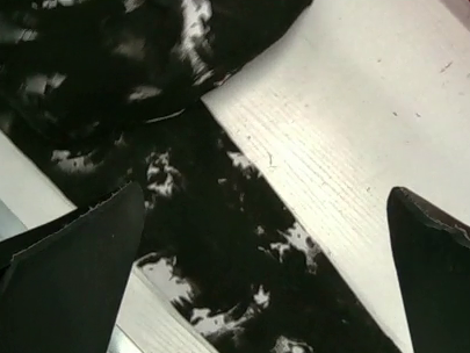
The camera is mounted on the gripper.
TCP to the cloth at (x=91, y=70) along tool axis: 214 mm
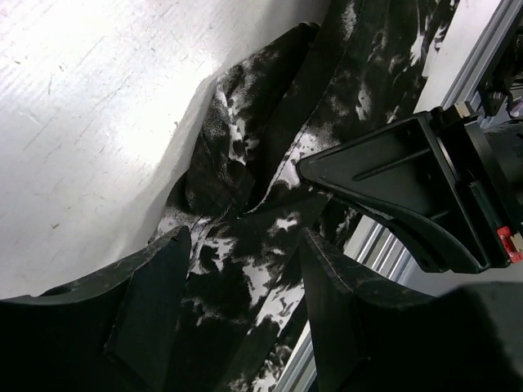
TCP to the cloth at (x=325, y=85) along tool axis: 92 mm
